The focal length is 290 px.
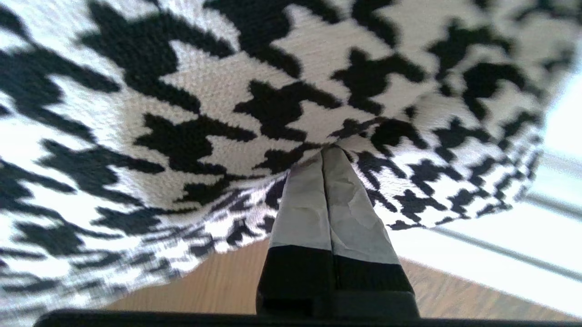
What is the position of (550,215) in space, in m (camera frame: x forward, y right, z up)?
(0.191, 0.168, -0.033)

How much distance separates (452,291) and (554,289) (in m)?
0.09

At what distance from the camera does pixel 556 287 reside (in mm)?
208

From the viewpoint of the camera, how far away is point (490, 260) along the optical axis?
0.677 ft

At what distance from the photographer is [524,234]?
0.20 m

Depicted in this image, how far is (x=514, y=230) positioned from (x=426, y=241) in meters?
0.06

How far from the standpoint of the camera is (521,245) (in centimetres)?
19.9

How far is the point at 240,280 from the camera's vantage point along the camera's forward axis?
311 millimetres

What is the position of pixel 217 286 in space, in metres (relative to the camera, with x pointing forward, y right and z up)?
(0.316, -0.082, -0.131)

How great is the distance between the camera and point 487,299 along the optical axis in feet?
0.94

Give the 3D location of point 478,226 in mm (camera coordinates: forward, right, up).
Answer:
(199, 125, -42)

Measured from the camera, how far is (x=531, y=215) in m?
0.19

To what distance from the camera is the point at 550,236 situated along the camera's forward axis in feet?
0.64

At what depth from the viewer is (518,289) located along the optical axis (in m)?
0.21
